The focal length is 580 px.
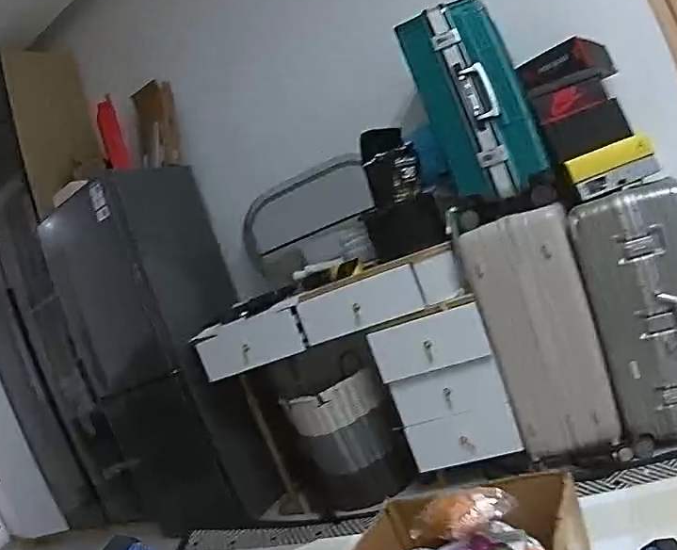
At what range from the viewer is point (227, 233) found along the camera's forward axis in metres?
2.738

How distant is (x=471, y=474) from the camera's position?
1.923 meters

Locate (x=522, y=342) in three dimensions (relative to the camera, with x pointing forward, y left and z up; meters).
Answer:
(1.708, -0.565, -0.199)

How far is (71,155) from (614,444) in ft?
9.284

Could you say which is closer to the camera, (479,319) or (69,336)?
(479,319)

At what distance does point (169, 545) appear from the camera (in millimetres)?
2346

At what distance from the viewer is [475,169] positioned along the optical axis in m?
1.757

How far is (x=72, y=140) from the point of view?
282.0 centimetres

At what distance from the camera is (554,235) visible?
1.623 metres

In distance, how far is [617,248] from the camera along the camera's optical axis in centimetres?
154.9

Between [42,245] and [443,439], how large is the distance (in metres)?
2.020

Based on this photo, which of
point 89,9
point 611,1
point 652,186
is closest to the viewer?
point 652,186

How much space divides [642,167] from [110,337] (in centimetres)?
219.8

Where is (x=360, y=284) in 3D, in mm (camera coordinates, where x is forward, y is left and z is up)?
(1900, -71, -32)

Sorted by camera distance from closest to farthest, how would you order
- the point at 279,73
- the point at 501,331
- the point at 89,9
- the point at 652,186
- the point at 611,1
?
the point at 652,186, the point at 501,331, the point at 611,1, the point at 279,73, the point at 89,9

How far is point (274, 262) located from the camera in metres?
2.592

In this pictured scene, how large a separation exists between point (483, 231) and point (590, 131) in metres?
0.501

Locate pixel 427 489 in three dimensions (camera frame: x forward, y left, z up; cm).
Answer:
(201.0, -32.8, -78.9)

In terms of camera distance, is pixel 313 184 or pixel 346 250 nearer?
pixel 346 250

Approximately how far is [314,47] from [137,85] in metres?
1.024

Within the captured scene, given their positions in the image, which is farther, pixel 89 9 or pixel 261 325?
pixel 89 9

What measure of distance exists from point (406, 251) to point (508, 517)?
1405 millimetres

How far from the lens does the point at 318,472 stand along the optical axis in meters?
2.151
